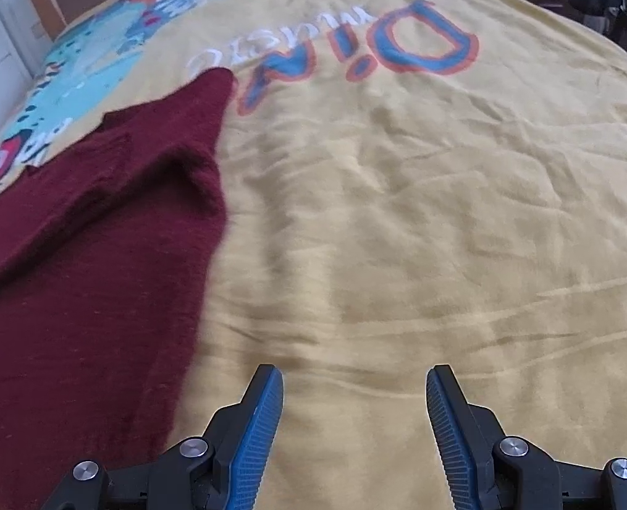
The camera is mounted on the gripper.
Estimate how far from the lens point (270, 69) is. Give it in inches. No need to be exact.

Relative to the camera, point (270, 69) sits at a depth of 15 inches.

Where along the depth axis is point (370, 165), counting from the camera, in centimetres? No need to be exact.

Point (370, 165) has a depth from the camera of 26 centimetres.

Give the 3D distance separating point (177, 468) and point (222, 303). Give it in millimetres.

The real-world distance between point (177, 468) and point (222, 303) is approximately 161 millimetres.

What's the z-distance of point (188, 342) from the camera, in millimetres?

Along the camera's viewing axis, point (188, 342) is 201 millimetres out.

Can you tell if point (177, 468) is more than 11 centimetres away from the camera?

No

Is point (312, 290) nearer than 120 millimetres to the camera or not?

No

